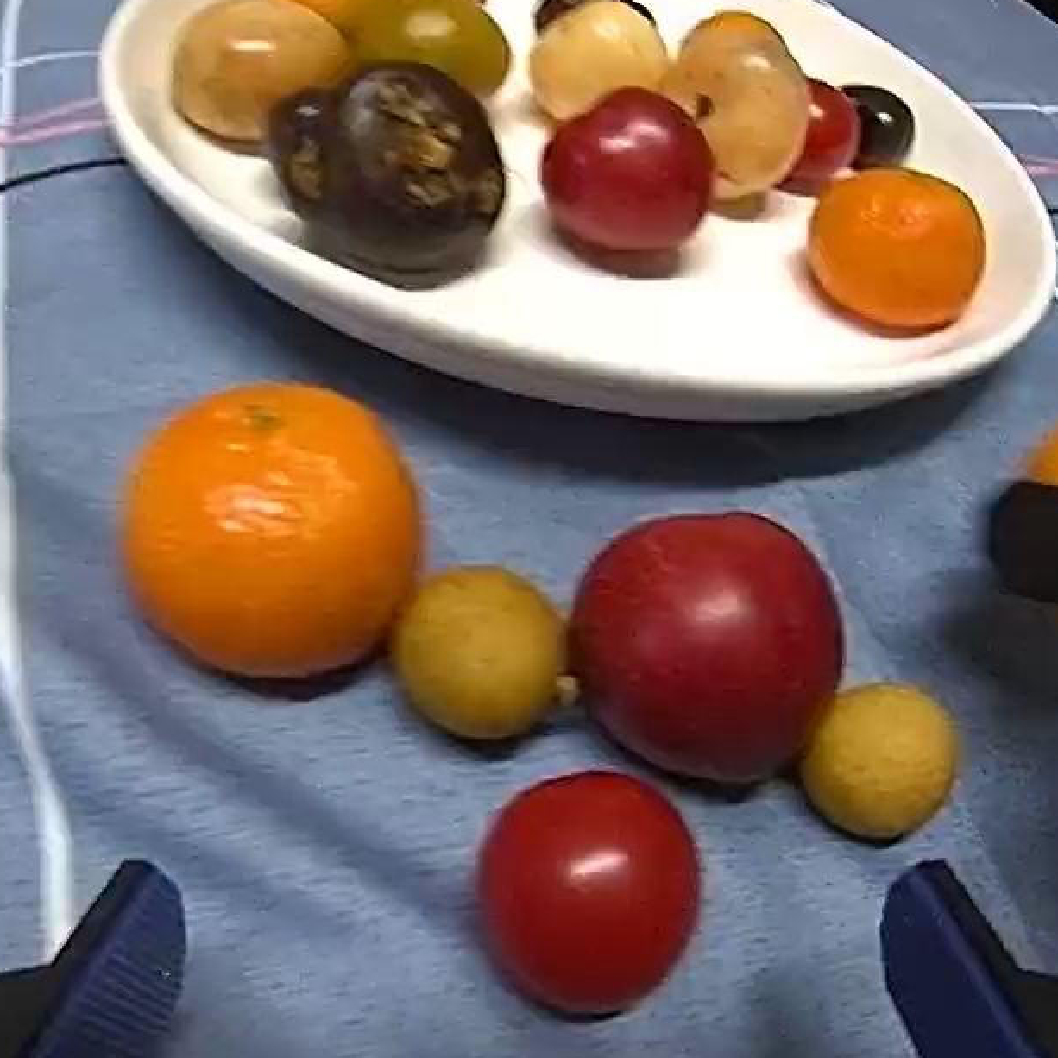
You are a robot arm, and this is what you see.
When the dark purple fruit at x=390, y=171 and the red apple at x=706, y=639 are slid together sideways, which edge of the red apple makes contact, right or left?
1) left
2) right
1) left
Rotating the picture 90 degrees counterclockwise, which would sit farther right, the glossy red fruit at x=592, y=874 or the dark purple fruit at x=390, y=171?
1) the dark purple fruit
2) the glossy red fruit
2) the glossy red fruit
If the image is read out row by row starting from the top, is the red apple reached before the glossy red fruit at x=592, y=874?
1) yes
2) no
1) yes
From the camera's view, which way should the red apple not be slid if it is meant to get closer to the dark purple fruit at x=390, y=171 sideways: right or left?
1) right
2) left
1) right
